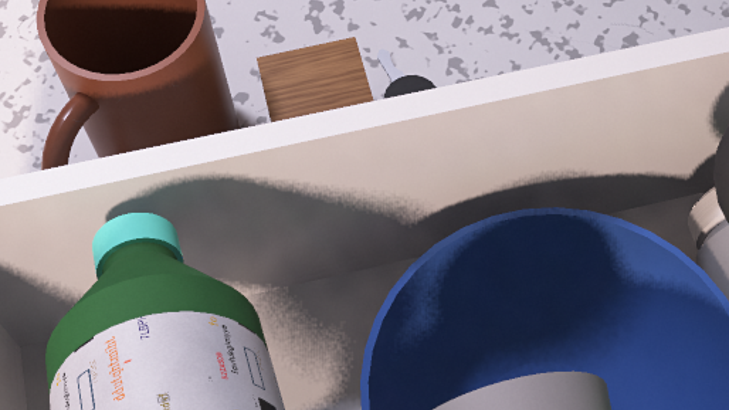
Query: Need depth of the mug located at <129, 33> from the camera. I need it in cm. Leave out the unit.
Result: 54.0
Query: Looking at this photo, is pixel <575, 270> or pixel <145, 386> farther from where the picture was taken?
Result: pixel <575, 270>
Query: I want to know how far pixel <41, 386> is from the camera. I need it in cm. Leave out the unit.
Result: 51.2
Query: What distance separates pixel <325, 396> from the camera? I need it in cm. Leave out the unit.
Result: 50.3
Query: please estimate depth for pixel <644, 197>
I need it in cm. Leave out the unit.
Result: 53.0
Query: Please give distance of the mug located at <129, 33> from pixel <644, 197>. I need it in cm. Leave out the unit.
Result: 24.0
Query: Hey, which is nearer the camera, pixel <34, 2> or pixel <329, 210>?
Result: pixel <329, 210>
